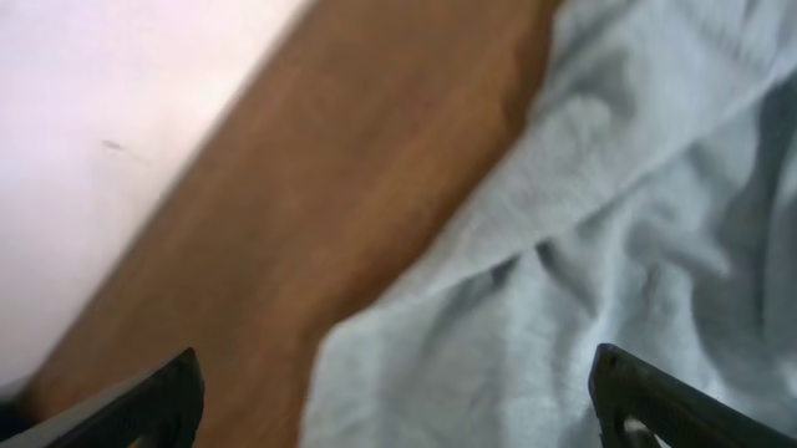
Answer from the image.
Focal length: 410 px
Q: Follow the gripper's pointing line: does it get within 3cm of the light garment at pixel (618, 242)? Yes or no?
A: no
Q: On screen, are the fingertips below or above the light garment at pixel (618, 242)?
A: below
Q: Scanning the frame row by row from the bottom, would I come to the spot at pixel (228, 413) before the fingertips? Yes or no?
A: yes
